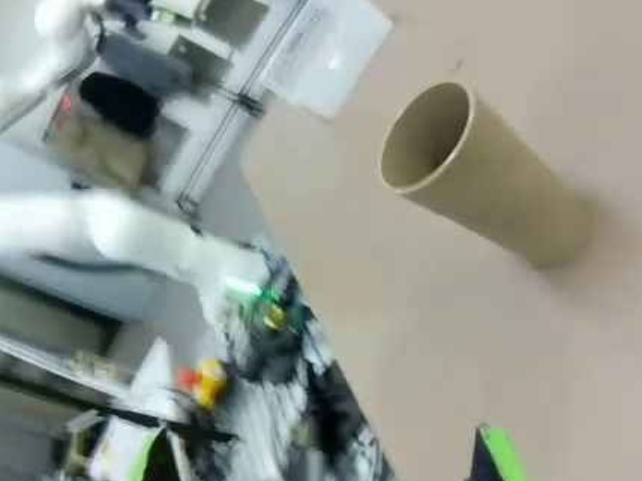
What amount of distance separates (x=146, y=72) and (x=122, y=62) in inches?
7.73

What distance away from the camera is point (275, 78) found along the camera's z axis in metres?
1.059

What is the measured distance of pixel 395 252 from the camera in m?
0.594

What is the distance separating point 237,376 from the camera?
3.383ft

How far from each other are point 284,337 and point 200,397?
0.858 feet

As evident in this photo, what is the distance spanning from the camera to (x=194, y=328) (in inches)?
131.47

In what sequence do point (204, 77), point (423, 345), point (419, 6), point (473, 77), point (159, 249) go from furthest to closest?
point (204, 77)
point (159, 249)
point (419, 6)
point (473, 77)
point (423, 345)

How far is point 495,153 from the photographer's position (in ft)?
1.073

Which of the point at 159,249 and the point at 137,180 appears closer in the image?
the point at 159,249

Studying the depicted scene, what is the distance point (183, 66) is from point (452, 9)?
11.157ft

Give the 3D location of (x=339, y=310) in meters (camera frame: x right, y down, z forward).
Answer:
(0.022, 0.083, 0.634)

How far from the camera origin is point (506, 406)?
0.393 m

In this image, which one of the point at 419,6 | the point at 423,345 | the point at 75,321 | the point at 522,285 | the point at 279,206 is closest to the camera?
the point at 522,285

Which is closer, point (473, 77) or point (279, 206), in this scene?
point (473, 77)

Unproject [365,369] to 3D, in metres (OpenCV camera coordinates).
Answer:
(0.046, 0.133, 0.551)

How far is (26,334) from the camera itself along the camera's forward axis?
460.0 centimetres

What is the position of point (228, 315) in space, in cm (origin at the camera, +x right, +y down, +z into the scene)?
(-19.0, 15.3, 110.3)

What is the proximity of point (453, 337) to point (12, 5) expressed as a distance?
407.2 cm

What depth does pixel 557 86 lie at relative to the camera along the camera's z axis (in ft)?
1.588

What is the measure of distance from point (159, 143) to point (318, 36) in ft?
10.833

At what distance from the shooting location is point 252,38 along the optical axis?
13.012ft

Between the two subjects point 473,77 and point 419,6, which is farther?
point 419,6

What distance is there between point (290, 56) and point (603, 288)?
2.789 feet
